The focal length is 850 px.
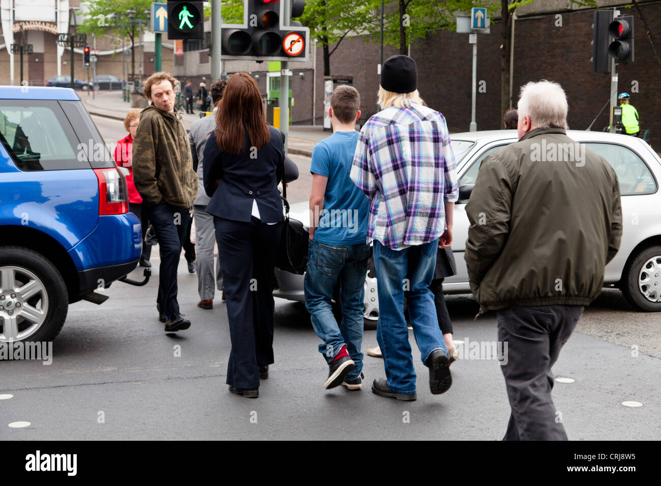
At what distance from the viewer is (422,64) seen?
35062 millimetres

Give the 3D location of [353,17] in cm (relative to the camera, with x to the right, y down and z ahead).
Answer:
(92, -894, 3378)

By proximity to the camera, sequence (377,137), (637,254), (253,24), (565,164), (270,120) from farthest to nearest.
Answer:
(270,120), (253,24), (637,254), (377,137), (565,164)

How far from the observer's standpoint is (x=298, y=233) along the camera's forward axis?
5.75 metres

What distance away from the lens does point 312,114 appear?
44.9 metres

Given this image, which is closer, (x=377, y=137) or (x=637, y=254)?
(x=377, y=137)

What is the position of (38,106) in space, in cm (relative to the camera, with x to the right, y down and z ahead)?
(-209, -98, 612)

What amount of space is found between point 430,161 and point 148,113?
2.71 meters

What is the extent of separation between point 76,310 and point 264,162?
11.0 ft

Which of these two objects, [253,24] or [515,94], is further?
[515,94]

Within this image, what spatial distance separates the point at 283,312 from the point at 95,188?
2313 mm

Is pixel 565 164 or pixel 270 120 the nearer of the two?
pixel 565 164

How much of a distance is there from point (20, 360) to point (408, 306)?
2.78 meters

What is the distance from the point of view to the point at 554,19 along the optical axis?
27.3 m

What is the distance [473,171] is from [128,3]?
190 feet

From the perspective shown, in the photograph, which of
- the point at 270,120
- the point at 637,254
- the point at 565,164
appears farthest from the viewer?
the point at 270,120

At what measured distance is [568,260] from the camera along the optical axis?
11.6ft

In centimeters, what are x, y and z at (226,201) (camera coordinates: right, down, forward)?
(-64, -26, 523)

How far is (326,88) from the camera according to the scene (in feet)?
117

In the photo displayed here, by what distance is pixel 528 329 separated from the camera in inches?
141

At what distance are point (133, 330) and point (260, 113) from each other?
8.45ft

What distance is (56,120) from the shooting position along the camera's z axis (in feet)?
20.1
